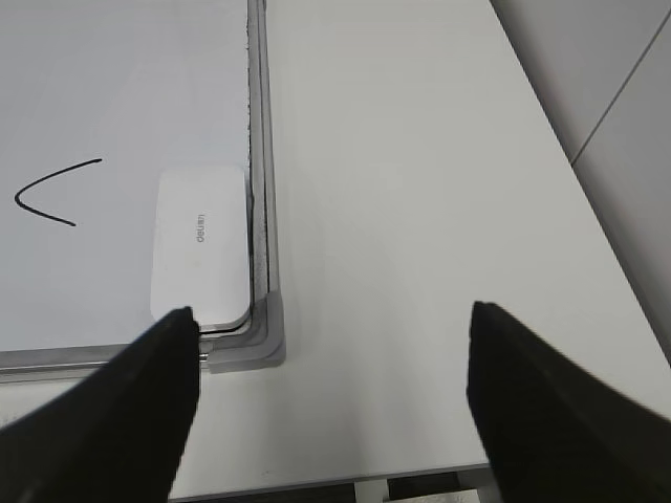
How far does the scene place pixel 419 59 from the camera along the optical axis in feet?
1.729

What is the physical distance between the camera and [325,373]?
32.9 centimetres

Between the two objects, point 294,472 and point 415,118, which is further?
point 415,118

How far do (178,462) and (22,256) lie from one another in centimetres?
31.0

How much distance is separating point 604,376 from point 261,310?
22.9 centimetres

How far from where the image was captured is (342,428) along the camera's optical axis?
1.016 feet

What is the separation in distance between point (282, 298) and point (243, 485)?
0.389 feet

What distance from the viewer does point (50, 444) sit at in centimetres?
6.8

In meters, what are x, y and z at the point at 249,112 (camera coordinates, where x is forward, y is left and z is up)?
(0.449, 0.077, 0.104)

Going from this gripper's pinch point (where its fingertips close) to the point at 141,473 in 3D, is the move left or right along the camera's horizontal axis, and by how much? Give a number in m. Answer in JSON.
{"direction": "left", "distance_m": 0.031}

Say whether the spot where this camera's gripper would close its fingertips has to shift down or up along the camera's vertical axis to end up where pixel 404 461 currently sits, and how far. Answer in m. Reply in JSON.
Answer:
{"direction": "down", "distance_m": 0.108}

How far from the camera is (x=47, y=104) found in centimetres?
44.1

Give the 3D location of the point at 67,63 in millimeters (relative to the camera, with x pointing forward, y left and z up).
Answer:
(475, 247, 154)

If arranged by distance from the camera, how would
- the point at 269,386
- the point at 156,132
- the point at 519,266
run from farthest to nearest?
the point at 156,132 → the point at 519,266 → the point at 269,386

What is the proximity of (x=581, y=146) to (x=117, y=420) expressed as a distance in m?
0.472

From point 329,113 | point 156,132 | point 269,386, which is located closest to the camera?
point 269,386

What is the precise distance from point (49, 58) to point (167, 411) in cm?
48.5

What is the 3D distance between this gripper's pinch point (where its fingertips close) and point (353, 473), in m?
0.208

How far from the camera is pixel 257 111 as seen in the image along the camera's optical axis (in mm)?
448

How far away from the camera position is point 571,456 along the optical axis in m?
0.075

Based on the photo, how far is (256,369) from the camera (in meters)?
0.327

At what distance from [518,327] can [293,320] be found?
0.841 feet

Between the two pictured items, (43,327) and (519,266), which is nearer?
(43,327)

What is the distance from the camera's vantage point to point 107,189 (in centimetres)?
39.3

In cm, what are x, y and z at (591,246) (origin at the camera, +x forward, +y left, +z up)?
(40.1, -19.7, -1.1)

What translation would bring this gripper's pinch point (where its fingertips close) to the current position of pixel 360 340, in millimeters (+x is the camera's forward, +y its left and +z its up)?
(222, -16, -47)
